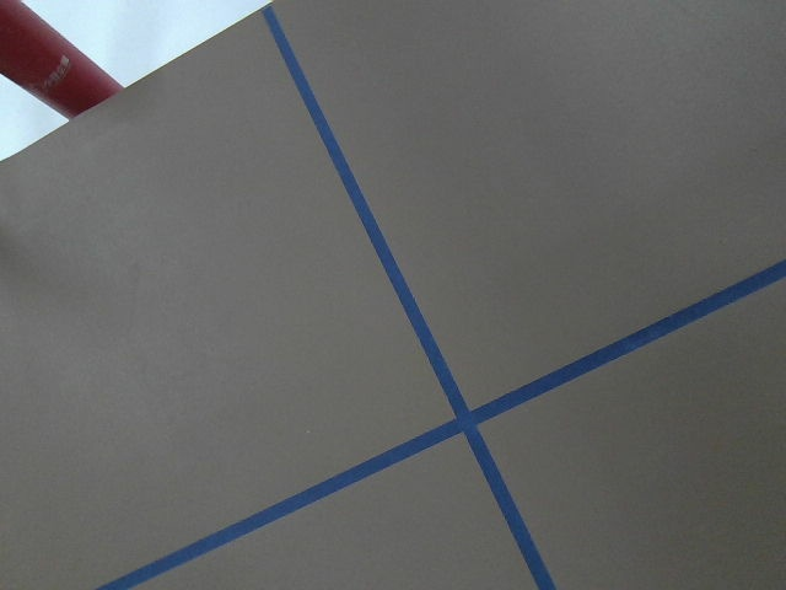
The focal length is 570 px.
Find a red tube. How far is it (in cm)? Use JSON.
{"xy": [49, 74], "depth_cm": 52.9}
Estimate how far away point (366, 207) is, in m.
0.441
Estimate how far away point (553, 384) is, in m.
0.382
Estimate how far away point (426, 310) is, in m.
0.412
